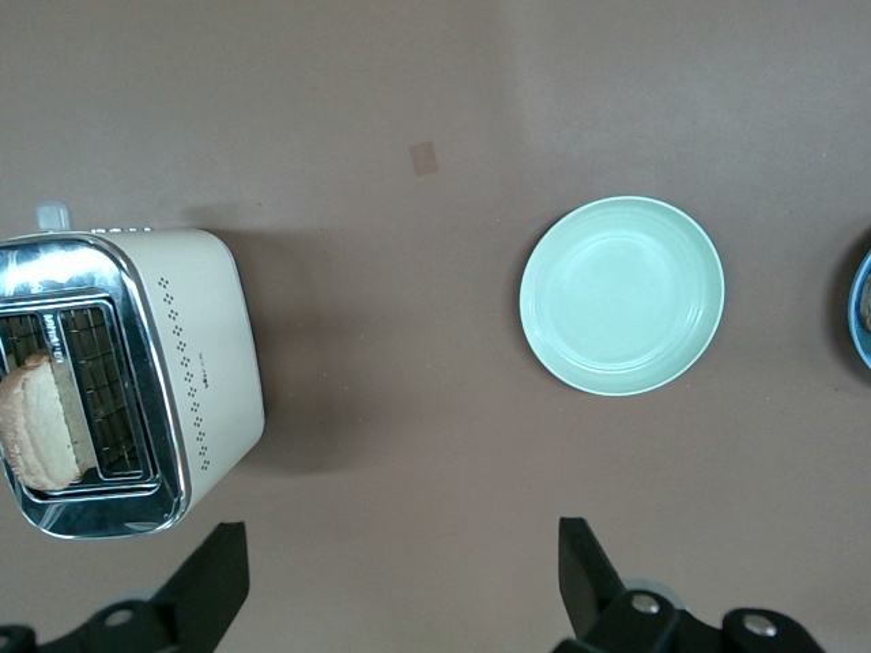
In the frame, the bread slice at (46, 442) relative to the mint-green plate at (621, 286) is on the left.
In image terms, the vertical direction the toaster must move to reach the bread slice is down.
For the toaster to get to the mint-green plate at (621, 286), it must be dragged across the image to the right.
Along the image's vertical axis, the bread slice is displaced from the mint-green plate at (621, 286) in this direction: down.
